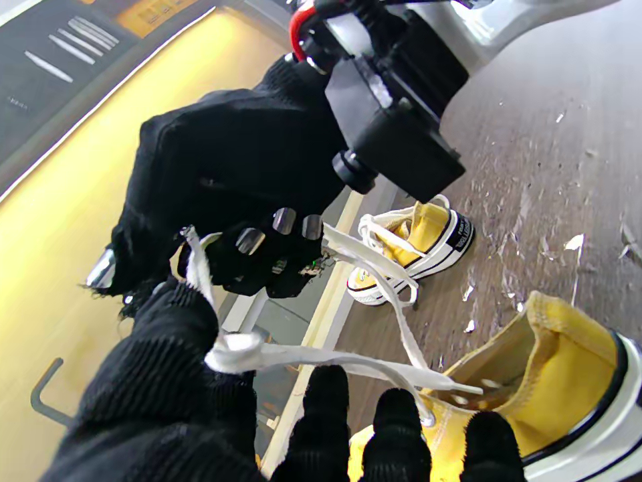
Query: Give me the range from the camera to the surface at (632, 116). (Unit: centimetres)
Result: ~26.1 cm
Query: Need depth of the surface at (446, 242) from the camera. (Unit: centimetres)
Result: ~36.2 cm
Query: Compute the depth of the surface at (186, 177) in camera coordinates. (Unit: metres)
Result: ~0.136 m
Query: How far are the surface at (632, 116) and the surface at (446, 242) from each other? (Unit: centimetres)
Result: ~16.3 cm
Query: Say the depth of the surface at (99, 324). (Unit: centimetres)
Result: ~48.6 cm
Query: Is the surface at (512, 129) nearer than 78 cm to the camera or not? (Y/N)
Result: Y
